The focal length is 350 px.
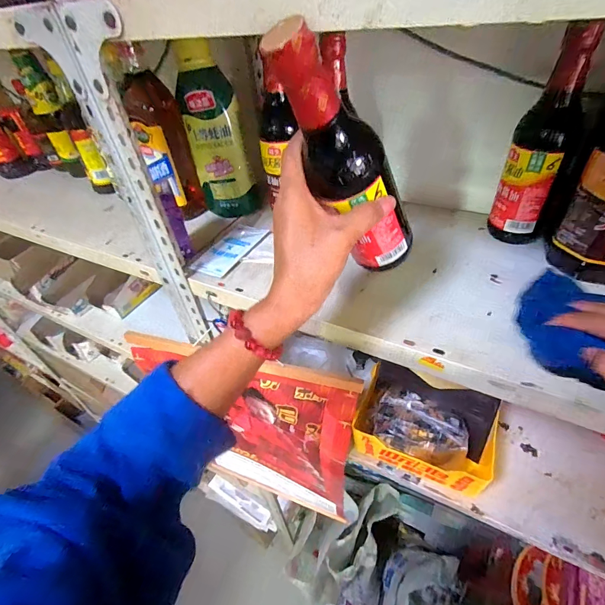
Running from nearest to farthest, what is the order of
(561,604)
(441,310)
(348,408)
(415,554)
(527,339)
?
(527,339) < (441,310) < (348,408) < (561,604) < (415,554)

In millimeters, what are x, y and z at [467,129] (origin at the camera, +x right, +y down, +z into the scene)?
(232, -243, 497)

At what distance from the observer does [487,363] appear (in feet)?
1.142

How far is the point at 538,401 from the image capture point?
0.624 m

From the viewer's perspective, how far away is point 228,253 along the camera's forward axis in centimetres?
52.0

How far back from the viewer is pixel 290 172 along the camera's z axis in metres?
0.282

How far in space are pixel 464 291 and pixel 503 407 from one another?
34.6cm

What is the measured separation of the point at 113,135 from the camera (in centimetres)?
36.7

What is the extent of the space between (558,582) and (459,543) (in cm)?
57.3

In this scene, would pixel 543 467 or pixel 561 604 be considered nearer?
pixel 543 467

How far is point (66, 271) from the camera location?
1.008m

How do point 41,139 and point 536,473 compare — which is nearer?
point 536,473

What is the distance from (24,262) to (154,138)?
0.777 m

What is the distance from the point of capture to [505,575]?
2.760 feet

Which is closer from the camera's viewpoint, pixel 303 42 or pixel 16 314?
pixel 303 42

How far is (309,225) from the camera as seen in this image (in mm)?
278

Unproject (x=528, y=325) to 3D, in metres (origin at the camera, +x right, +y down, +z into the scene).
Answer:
(0.234, 0.024, 0.367)

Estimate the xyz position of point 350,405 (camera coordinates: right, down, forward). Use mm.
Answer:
(76, 164, 561)

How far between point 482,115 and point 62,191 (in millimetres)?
894

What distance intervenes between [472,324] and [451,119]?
11.92 inches

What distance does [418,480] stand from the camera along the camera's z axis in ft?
1.896

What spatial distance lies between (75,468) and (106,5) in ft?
1.162

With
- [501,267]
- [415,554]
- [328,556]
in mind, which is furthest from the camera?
[415,554]
